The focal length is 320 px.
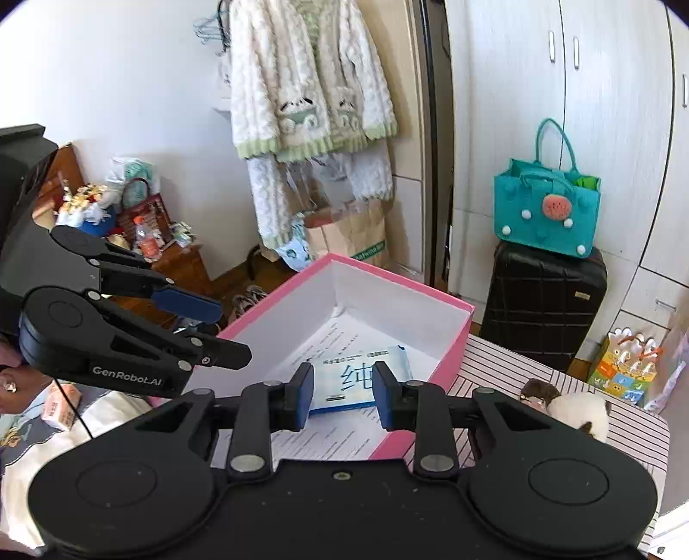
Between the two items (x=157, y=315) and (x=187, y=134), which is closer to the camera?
(x=157, y=315)

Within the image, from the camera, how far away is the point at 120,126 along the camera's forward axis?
941 mm

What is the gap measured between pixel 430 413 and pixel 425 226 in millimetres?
1341

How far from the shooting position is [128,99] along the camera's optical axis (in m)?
0.91

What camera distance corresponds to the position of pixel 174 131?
1.13 metres

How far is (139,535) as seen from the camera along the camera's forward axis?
0.105ft

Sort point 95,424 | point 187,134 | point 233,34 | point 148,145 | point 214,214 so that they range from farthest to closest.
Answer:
point 214,214 → point 187,134 → point 148,145 → point 233,34 → point 95,424

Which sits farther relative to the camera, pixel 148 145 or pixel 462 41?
pixel 148 145

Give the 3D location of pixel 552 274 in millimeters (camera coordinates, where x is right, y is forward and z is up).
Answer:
(575, 735, 66)

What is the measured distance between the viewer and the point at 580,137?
2.091 ft

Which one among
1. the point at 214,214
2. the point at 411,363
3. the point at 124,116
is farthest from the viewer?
the point at 214,214

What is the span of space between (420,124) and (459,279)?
0.62m

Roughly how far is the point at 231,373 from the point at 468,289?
3.556 feet

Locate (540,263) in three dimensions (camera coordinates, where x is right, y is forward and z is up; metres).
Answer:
(0.543, 0.752, 0.096)

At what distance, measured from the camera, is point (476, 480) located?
0.159ft

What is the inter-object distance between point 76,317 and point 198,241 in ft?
3.58

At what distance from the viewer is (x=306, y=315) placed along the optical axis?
43.0 centimetres

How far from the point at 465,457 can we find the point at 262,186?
3.099 ft

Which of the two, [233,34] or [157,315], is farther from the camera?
[157,315]

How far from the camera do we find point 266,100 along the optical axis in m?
0.76

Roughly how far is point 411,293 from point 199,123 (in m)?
1.36

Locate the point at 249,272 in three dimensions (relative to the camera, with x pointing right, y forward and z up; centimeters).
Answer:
(-49.8, 170.4, 14.7)

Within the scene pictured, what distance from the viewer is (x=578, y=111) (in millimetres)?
594
